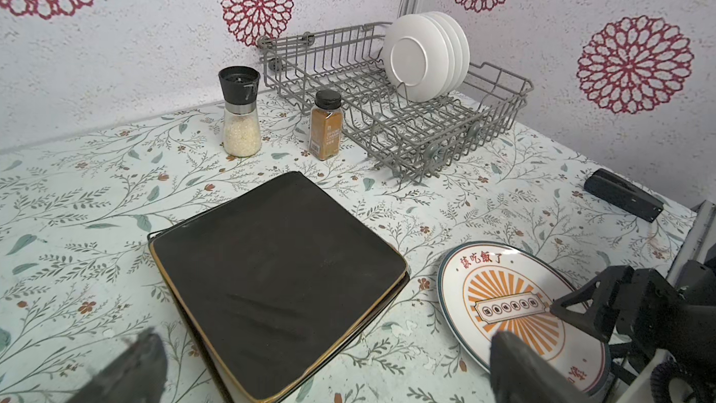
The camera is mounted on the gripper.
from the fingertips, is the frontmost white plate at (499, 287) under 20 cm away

no

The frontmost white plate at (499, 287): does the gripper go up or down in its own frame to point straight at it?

down

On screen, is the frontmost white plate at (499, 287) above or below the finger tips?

above

